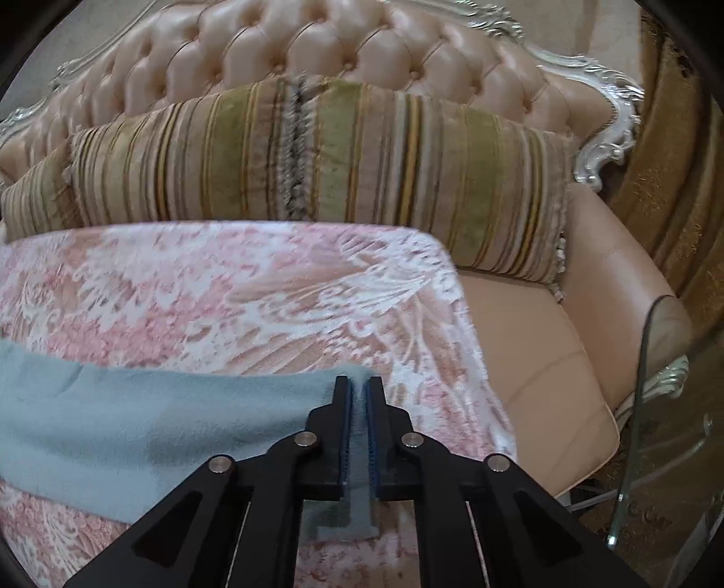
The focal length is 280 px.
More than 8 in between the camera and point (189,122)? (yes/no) Yes.
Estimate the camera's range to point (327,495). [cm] 7.1 cm.
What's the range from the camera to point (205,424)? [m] 0.110 m.
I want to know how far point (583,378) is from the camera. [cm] 38.5 cm.
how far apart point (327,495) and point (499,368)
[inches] 15.4 in.
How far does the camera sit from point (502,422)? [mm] 132 mm.
